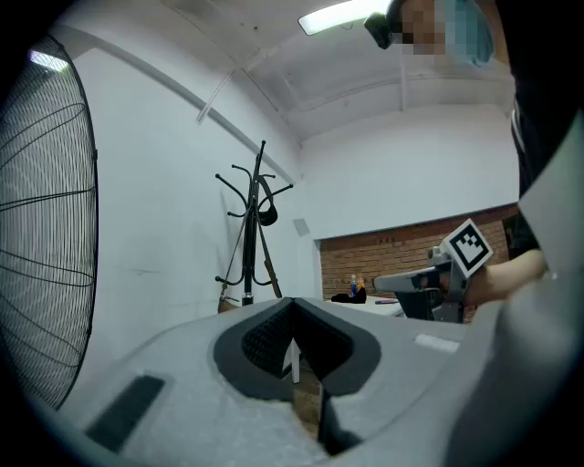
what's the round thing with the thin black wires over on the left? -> it looks like the wire guard of a big fan.
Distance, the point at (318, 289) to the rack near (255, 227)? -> 1.2 meters.
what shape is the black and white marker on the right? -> the marker is square.
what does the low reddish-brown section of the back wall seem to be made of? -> it seems to be made of brick.
